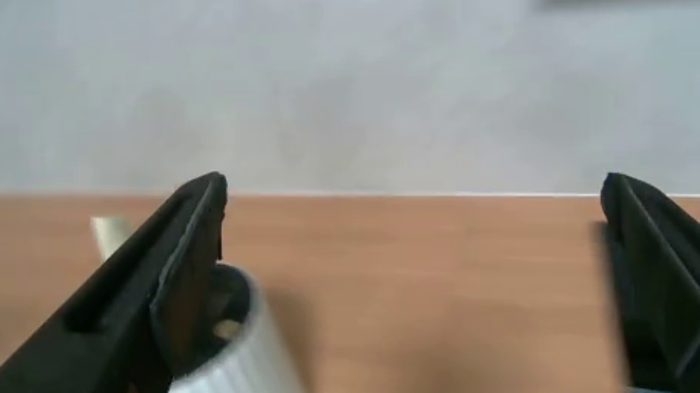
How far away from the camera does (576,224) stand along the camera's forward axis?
2.247 feet

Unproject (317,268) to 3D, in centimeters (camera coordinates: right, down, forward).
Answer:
(-4.7, 10.1, 71.6)

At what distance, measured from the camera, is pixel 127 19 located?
2.598ft

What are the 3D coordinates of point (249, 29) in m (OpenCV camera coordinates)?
(-0.147, -0.245, 0.742)

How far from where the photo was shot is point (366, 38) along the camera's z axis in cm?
69.9

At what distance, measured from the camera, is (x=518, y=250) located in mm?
665

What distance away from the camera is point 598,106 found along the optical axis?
65.9 centimetres

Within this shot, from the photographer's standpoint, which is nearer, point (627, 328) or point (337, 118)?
point (627, 328)

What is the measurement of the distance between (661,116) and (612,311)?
28.1 cm

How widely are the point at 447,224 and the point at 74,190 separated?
79.4 centimetres

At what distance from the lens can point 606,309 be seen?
21.82 inches

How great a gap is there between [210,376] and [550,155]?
557 millimetres

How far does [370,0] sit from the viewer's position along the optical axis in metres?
0.668

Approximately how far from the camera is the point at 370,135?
2.596 feet

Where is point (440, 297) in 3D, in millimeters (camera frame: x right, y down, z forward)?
(113, 126, 622)

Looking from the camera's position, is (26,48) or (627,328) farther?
(26,48)

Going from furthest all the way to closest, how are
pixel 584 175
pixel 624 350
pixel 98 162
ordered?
pixel 98 162 → pixel 584 175 → pixel 624 350

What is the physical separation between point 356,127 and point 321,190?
0.148 m

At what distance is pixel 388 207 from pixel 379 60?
0.761 feet

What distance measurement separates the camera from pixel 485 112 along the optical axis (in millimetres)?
712

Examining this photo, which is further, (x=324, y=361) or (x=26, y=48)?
(x=26, y=48)

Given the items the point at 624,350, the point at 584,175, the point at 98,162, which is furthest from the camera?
the point at 98,162

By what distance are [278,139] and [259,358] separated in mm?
474
